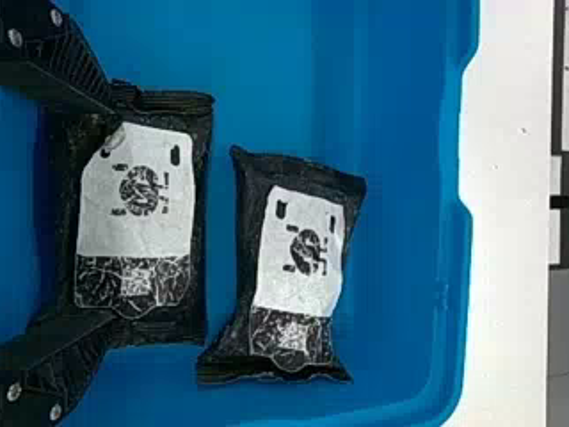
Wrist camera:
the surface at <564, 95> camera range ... 1.551 metres.
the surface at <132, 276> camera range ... 0.181 metres.
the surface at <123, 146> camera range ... 0.180 metres.
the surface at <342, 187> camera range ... 0.234 metres.
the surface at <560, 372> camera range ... 1.567 metres.
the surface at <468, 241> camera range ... 0.217 metres.
